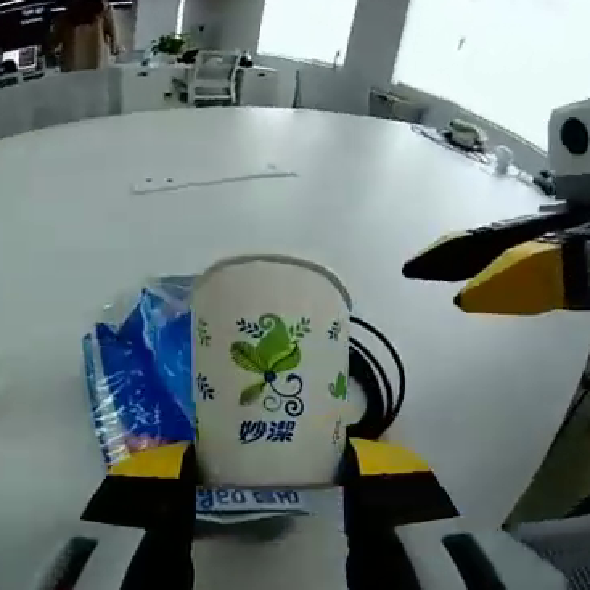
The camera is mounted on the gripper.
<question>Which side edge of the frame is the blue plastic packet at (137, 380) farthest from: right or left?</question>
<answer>right</answer>
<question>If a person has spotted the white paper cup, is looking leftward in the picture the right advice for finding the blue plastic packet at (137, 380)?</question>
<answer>yes</answer>
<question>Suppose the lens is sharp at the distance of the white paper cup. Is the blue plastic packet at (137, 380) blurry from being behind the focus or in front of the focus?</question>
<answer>behind the focus</answer>
